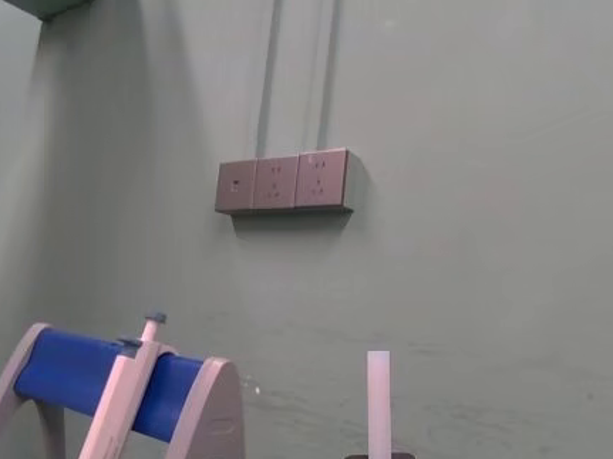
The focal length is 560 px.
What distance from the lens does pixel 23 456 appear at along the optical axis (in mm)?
1268

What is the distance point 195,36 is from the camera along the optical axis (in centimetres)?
117.1

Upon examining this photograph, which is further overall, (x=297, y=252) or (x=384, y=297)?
(x=297, y=252)

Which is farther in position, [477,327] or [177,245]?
[177,245]

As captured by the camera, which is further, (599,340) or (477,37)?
(477,37)

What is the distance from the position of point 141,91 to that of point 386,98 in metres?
0.619

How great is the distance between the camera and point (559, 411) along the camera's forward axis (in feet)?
2.032

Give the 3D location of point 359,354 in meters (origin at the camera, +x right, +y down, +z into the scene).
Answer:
(0.076, 0.180, 0.793)

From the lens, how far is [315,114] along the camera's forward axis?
93.7 centimetres

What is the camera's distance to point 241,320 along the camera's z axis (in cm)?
94.0

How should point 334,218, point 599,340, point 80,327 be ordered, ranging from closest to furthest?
point 599,340 < point 334,218 < point 80,327

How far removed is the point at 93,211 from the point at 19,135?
0.451 meters

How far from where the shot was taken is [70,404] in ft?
1.759

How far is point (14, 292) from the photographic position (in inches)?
55.21

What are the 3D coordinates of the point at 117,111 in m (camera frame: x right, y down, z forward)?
(-0.416, -0.259, 1.288)

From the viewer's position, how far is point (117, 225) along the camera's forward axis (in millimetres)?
1204

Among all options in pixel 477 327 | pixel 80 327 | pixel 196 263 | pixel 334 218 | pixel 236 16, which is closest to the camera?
pixel 477 327

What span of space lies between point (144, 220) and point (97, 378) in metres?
0.649

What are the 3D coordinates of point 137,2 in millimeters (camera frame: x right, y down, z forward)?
(-380, -512, 1327)

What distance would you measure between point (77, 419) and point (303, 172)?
0.715m

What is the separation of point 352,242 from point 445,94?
9.93 inches

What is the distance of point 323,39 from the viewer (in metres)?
0.962

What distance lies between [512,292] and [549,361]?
3.77 inches
